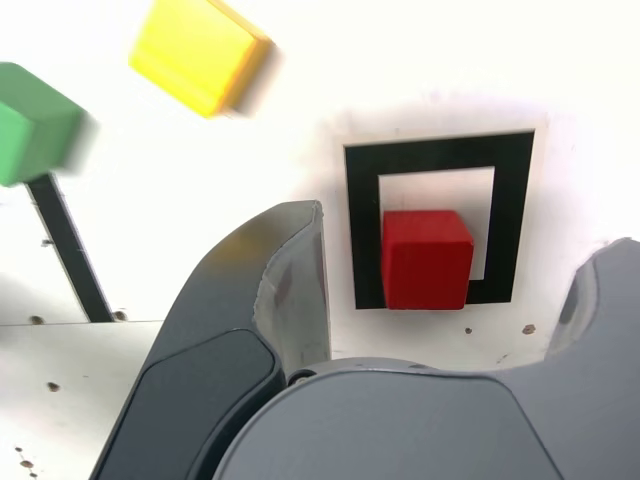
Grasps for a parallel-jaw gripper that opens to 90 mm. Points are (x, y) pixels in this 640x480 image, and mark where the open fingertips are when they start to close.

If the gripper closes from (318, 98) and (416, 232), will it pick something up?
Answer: No

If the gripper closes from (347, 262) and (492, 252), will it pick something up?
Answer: Yes

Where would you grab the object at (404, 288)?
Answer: [[364, 248], [475, 250]]

